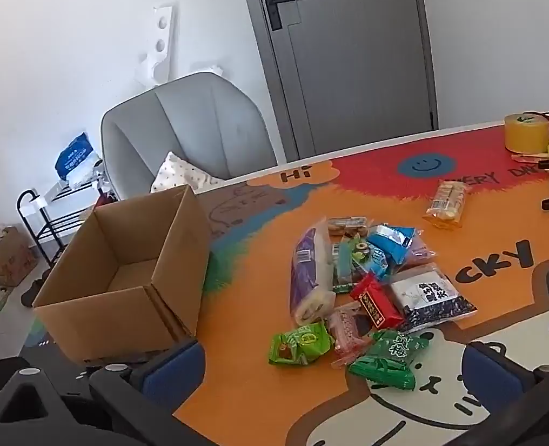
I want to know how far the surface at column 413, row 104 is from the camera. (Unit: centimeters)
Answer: 207.9 cm
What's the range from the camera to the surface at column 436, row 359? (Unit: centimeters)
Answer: 31.0 cm
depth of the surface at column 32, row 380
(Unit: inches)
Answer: 3.0 in
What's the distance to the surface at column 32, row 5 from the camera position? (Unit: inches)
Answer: 67.6 in
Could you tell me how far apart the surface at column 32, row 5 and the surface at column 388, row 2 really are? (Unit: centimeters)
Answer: 195.0 cm
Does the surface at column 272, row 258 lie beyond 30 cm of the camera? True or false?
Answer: True
